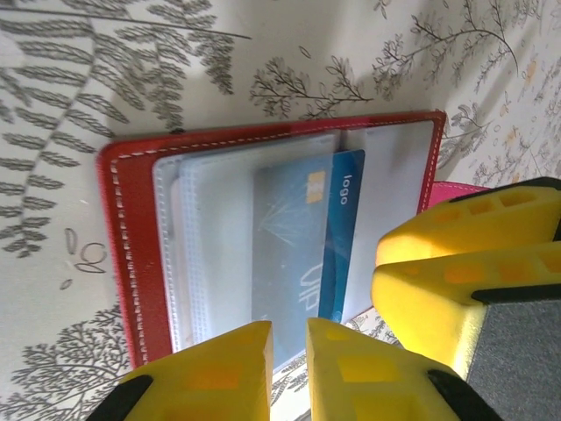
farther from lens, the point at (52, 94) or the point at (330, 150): The point at (330, 150).
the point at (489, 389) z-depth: 0.089 meters.
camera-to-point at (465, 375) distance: 0.090 meters.
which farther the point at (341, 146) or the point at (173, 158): The point at (341, 146).
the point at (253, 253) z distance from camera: 0.108 meters.
